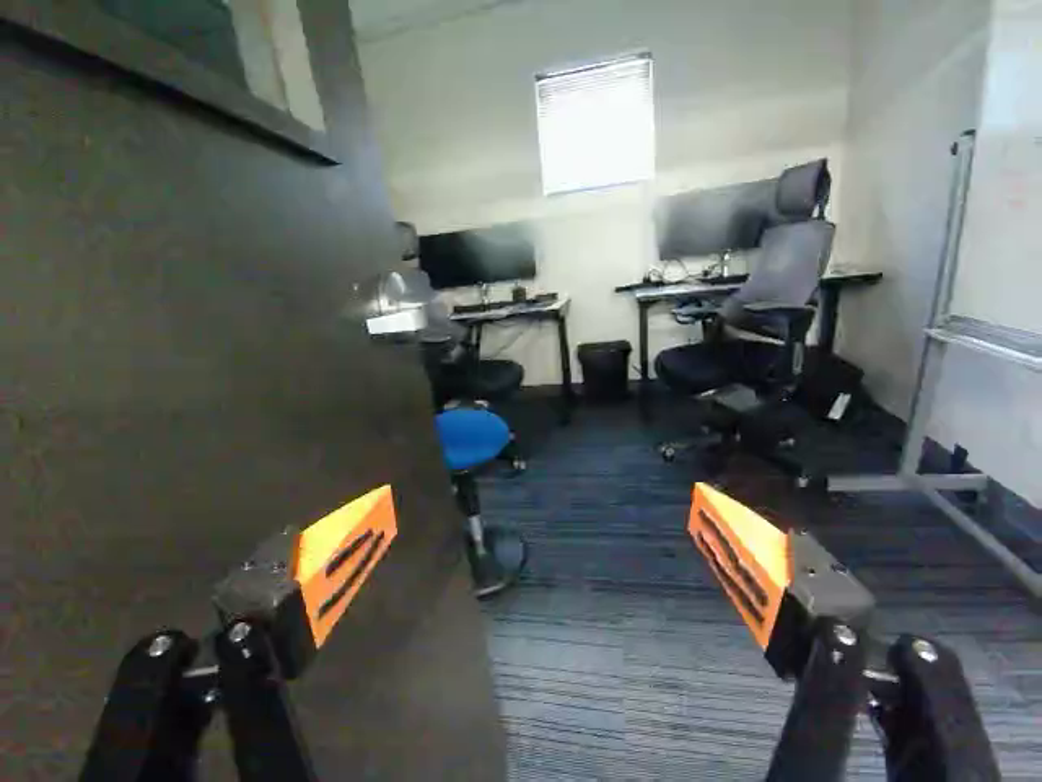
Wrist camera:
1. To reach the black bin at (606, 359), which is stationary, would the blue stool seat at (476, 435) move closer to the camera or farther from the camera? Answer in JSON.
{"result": "farther"}
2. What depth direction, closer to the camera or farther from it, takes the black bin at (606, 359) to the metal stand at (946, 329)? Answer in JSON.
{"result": "closer"}
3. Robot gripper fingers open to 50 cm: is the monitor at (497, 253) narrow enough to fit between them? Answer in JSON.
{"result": true}
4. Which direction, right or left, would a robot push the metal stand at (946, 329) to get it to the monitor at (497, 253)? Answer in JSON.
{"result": "left"}
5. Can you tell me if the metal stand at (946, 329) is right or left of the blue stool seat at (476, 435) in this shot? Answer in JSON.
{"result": "right"}
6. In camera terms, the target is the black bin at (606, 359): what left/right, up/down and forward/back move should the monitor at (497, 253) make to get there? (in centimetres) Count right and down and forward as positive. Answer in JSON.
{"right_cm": 74.2, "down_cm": 70.9, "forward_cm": 3.8}
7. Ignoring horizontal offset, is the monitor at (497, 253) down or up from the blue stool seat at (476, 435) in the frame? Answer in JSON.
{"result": "up"}
